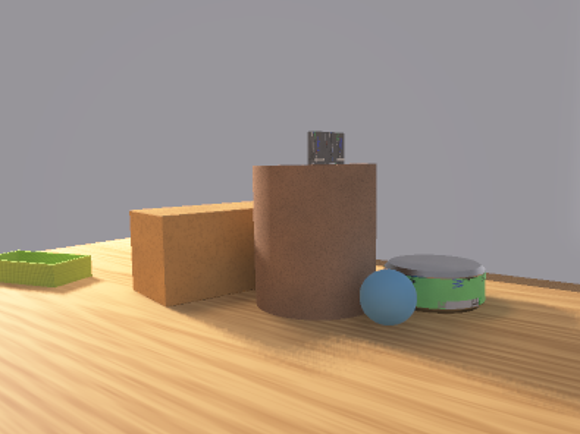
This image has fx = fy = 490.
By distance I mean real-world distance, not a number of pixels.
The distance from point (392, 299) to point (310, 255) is 71 millimeters.
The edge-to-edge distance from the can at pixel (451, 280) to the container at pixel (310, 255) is 10 millimeters.
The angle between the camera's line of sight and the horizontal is 6°.
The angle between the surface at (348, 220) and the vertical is 0°.
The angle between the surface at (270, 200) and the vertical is 0°.
